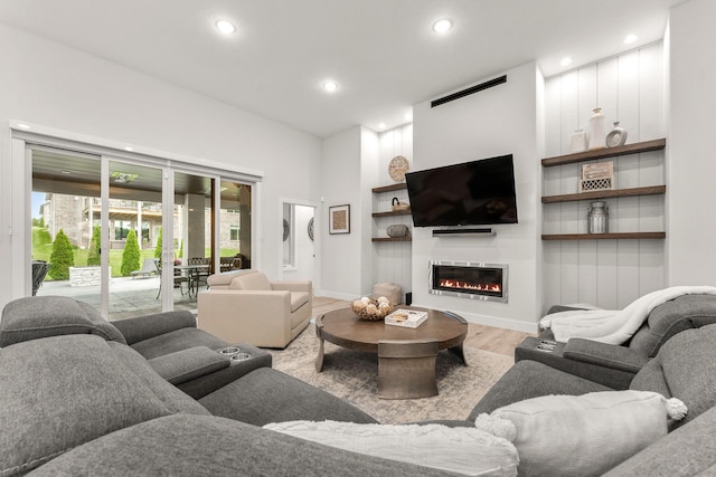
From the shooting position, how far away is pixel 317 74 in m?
3.94

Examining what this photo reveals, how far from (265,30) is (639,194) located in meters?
4.30

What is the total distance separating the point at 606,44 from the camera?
331 centimetres

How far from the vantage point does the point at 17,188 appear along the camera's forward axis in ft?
10.1

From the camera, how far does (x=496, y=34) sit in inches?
125

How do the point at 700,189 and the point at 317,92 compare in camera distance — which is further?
the point at 317,92

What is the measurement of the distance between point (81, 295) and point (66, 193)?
3.89 feet

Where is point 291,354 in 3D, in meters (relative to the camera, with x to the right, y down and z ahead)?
(-0.64, 1.12, 2.92)

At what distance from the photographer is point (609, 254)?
11.6 feet

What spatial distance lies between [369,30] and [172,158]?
9.77 ft

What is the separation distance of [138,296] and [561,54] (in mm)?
6024

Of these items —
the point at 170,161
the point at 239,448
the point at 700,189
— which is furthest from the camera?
the point at 170,161

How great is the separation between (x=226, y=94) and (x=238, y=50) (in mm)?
1117

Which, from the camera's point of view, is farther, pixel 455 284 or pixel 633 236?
pixel 455 284

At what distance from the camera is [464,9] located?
2.85 metres

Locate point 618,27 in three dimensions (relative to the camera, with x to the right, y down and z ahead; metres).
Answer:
(2.63, -2.14, 3.07)

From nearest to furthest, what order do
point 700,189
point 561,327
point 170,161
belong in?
point 561,327 → point 700,189 → point 170,161

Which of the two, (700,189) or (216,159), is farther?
(216,159)

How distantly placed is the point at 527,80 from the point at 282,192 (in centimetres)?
400

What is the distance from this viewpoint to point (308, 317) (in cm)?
377

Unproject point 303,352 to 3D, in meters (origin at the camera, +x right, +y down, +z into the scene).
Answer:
(-0.53, 1.12, 2.98)

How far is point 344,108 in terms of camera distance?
193 inches

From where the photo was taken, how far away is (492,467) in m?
0.53
